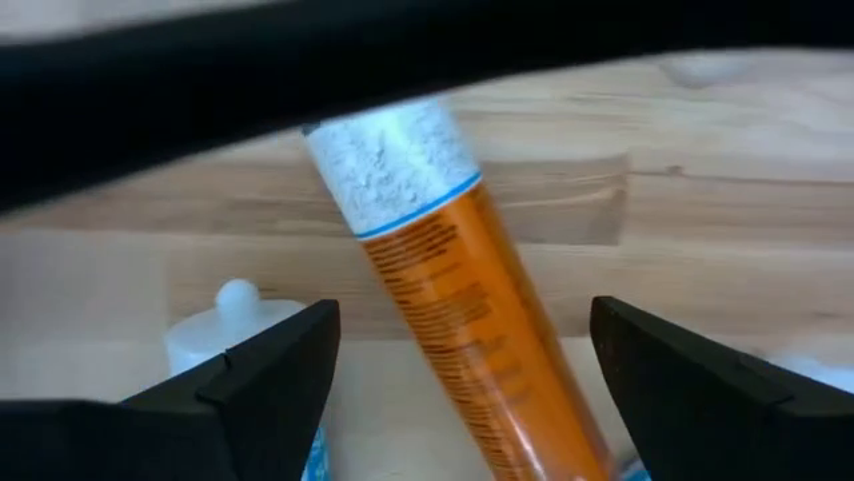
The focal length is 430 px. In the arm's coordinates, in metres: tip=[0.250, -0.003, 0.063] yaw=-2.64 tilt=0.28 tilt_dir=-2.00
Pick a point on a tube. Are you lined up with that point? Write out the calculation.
Tube: pixel (461, 299)
Where the gripper would land: (440, 287)
Offset right in the picture ≈ 0.007 m
Offset up in the picture ≈ -0.005 m
Picture right, in the arm's axes = (cos(yaw), sin(yaw)) = (cos(-2.64), sin(-2.64)) = (-0.877, -0.481)
Picture up, in the arm's axes = (-sin(yaw), cos(yaw)) = (0.481, -0.877)
Move = offset right · picture right + offset up · picture up = 0.007 · (-0.877, -0.481) + (-0.005) · (0.481, -0.877) = (-0.009, 0.001) m
Target = tip + move = (0.250, -0.003) + (-0.009, 0.001) = (0.241, -0.002) m
Distance to move = √((-0.009)² + 0.001²) = 0.009 m
Lined up (within 0.02 m)? 0.009 < 0.02, so yes
